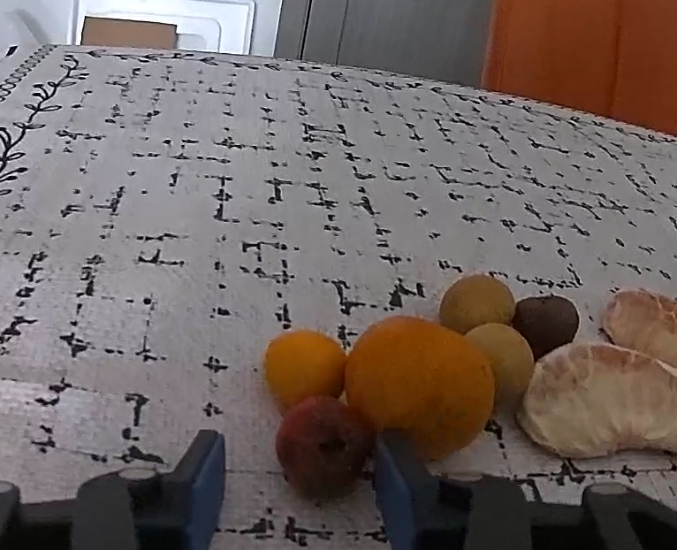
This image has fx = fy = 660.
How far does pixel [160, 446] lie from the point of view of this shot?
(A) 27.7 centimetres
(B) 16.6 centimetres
(B) 16.6 centimetres

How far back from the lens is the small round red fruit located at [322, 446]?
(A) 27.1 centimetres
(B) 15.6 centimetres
(B) 15.6 centimetres

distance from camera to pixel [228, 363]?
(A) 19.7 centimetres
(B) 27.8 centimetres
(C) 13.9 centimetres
(A) 19.7 centimetres

